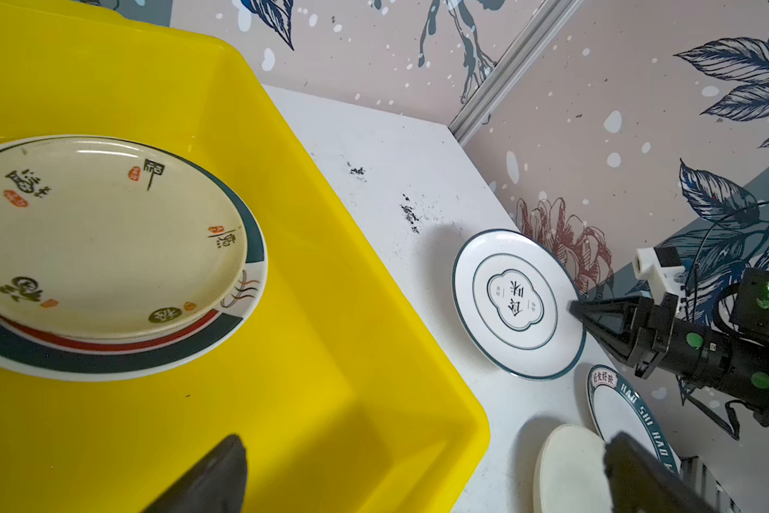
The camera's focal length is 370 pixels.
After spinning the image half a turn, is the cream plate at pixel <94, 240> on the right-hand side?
Yes.
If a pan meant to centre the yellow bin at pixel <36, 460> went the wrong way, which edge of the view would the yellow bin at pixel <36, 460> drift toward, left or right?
Left.
